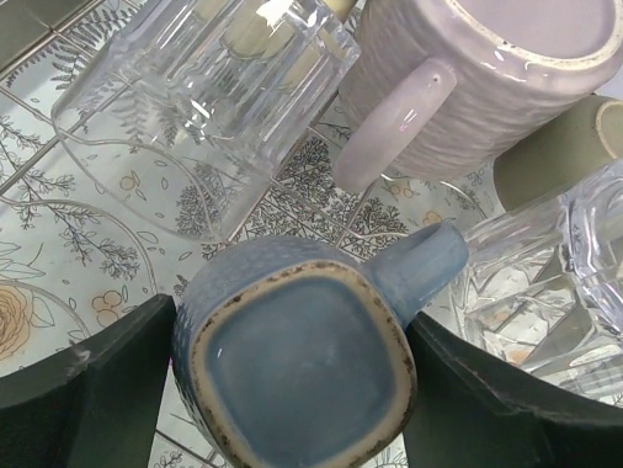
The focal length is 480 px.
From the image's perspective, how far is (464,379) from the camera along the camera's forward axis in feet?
0.28

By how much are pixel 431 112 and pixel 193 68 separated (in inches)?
3.36

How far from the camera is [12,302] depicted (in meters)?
0.21

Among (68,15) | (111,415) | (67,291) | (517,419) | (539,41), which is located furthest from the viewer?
(68,15)

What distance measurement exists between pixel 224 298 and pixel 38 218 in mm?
168

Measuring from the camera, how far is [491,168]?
0.33 m

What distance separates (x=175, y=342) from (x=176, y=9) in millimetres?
111

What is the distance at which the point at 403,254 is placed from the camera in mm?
125

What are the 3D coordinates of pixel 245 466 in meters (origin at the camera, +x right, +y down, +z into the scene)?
(-0.014, 0.048, 0.096)

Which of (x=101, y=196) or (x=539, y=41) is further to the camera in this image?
(x=101, y=196)

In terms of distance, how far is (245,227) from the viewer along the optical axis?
0.845 feet

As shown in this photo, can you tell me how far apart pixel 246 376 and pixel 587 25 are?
0.19 m

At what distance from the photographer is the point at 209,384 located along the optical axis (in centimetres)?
9.7

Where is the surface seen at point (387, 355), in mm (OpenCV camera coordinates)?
(16, 26, 103)

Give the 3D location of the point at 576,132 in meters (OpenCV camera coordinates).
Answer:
(0.119, -0.046, 0.221)

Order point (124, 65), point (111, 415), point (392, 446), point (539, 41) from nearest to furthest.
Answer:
point (111, 415) < point (124, 65) < point (539, 41) < point (392, 446)

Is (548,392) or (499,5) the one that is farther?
(499,5)

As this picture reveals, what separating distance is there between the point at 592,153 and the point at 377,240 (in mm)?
115

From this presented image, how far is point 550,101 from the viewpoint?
0.19 m

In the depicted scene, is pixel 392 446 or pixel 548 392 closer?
pixel 548 392

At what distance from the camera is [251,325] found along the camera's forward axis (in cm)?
9.9

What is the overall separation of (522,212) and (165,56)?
0.14 metres

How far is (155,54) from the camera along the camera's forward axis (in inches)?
6.33
